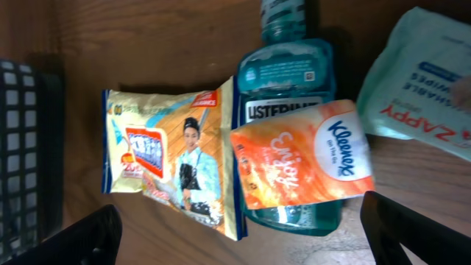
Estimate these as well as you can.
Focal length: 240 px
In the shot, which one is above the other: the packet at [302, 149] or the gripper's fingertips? The packet at [302, 149]
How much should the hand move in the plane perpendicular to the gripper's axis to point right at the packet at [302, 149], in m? Right by 0.04 meters, then up by 0.01 meters
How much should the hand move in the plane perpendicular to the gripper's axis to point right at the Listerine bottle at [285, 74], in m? Right by 0.03 meters, then up by 0.04 meters
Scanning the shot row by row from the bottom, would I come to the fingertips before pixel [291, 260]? No
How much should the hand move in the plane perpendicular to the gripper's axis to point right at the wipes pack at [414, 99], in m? Right by 0.09 meters, then up by 0.04 meters
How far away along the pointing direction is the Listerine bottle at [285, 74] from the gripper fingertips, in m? Roughly 0.08 meters
